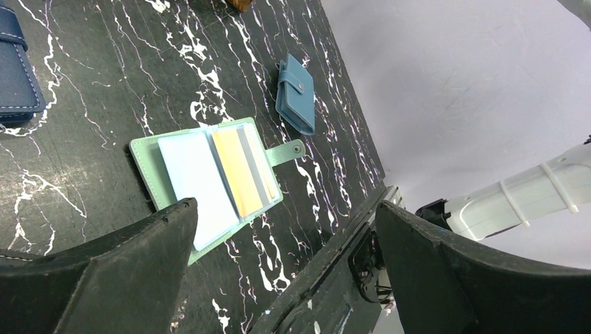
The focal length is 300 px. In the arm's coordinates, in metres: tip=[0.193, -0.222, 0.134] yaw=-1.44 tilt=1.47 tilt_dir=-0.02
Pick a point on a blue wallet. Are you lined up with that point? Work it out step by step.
Blue wallet: pixel (294, 106)
Spot straight below the gripper: (145, 245)
Error right in the picture ≈ 0.147 m
Error up in the picture ≈ 0.220 m
Picture right, in the arm's axes = (cos(yaw), sin(yaw)) = (cos(-1.44), sin(-1.44)) = (0.130, -0.991)
Picture up, in the arm's axes = (-sin(yaw), cos(yaw)) = (0.991, 0.130)
Move = error right × picture right + error up × picture up = 0.147 × (0.130, -0.991) + 0.220 × (0.991, 0.130) = (0.237, -0.117) m
Target = tip + move = (0.193, -0.222) + (0.237, -0.117) = (0.430, -0.339) m
Distance to move = √(0.237² + (-0.117)²) = 0.264 m
Lined up (within 0.02 m)? 0.264 ≥ 0.02, so no
